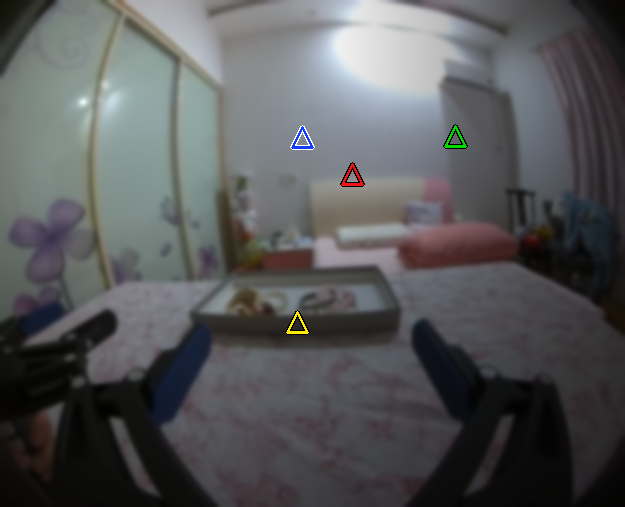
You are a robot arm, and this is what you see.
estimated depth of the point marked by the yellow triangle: 1.1 ft
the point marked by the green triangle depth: 6.9 ft
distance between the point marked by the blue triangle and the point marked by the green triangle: 5.6 ft
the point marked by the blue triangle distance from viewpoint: 7.3 ft
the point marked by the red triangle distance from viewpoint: 7.5 ft
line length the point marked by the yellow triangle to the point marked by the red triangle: 7.1 ft
